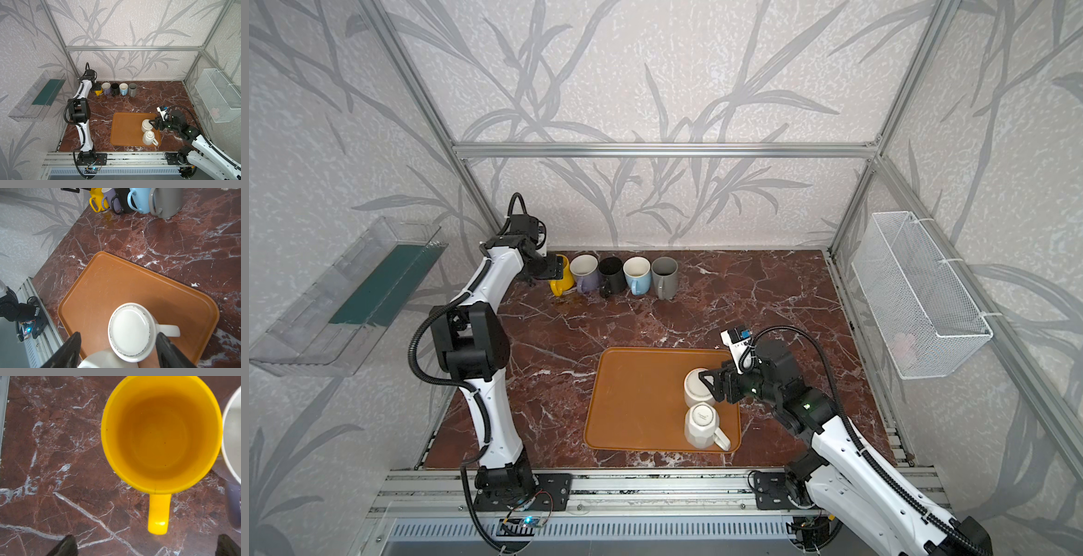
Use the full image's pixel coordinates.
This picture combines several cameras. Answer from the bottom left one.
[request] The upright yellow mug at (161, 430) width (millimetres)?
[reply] Looks like 78 mm.
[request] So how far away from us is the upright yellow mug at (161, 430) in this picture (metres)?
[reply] Depth: 0.208 m.
